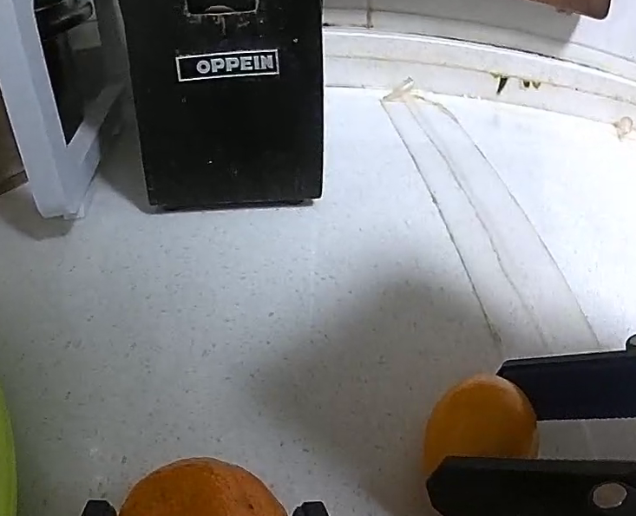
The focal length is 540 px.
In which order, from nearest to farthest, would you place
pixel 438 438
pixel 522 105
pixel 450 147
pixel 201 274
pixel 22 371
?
pixel 438 438 → pixel 22 371 → pixel 201 274 → pixel 450 147 → pixel 522 105

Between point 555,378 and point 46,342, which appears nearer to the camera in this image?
point 555,378

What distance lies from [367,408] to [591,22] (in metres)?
0.406

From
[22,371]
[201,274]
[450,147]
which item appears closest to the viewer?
[22,371]

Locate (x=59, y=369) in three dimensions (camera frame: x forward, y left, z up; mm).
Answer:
(164, 88, -36)

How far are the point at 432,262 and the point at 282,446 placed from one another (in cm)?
11.1

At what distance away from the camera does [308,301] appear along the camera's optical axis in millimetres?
199

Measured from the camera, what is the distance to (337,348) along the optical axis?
7.13 inches

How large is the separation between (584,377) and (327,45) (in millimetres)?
318

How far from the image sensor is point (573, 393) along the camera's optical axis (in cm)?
13.6

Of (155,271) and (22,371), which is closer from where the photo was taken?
(22,371)

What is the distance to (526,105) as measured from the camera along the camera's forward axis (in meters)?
0.414

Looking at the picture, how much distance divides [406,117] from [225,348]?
0.784 feet

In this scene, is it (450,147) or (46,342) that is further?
(450,147)

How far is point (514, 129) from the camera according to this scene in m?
0.364

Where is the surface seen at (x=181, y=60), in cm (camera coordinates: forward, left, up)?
(20.7, 5.2, 8.4)

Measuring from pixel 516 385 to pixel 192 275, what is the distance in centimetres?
12.9

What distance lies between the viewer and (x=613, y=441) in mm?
157

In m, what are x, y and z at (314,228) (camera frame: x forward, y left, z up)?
(0.238, 0.001, 0.013)

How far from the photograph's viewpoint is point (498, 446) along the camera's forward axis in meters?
0.125

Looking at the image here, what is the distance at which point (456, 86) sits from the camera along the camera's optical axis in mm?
402

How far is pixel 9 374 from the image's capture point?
161mm

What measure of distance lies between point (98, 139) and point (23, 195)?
53 millimetres
